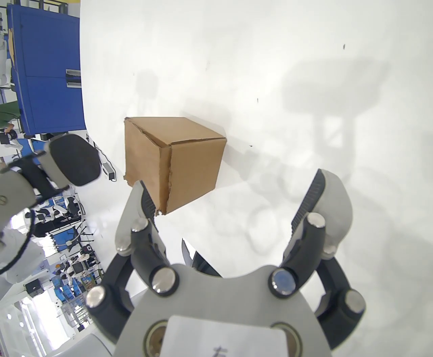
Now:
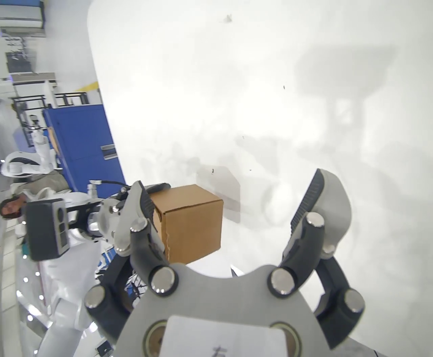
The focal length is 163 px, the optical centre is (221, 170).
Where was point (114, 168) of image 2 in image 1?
[75, 100]
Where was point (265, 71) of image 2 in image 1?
[327, 9]
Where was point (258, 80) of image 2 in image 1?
[312, 20]
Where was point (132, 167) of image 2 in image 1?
[97, 102]
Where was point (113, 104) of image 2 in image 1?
[92, 11]
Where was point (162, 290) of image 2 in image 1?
on the gripper
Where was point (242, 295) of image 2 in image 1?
on the gripper
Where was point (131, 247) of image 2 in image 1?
on the gripper
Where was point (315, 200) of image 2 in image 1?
on the gripper
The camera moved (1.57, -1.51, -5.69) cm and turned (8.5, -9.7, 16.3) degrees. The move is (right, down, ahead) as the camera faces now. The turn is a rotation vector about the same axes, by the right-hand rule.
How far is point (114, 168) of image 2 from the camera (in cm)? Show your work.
Same point in image 1: (75, 100)
Lens distortion: too large to triangulate
Depth ≈ 110.9 cm
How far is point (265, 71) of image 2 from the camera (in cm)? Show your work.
Same point in image 1: (327, 9)
Lens distortion: too large to triangulate
Depth ≈ 17.6 cm
